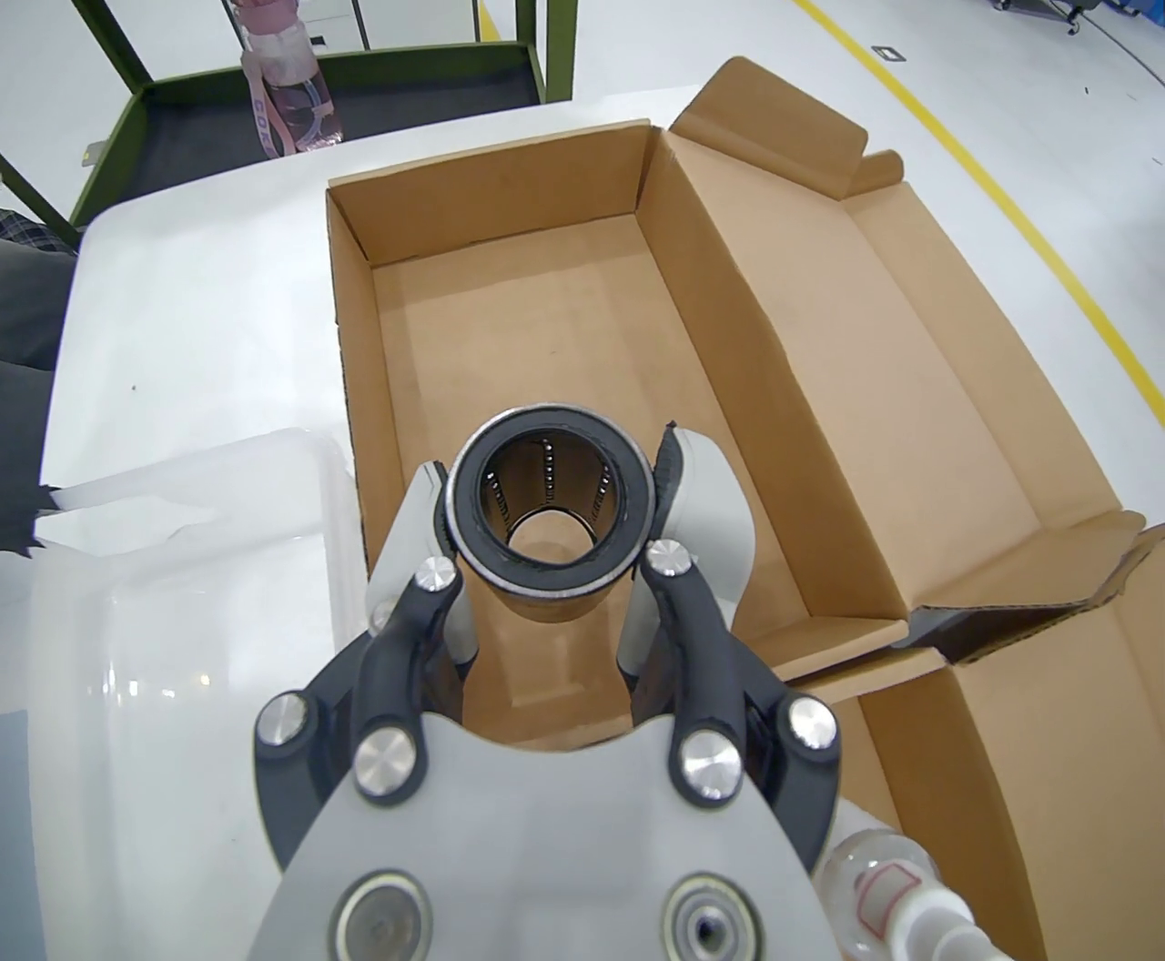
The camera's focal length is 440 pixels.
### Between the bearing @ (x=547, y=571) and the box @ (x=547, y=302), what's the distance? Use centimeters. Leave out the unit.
24

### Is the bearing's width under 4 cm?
no

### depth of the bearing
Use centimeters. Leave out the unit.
10

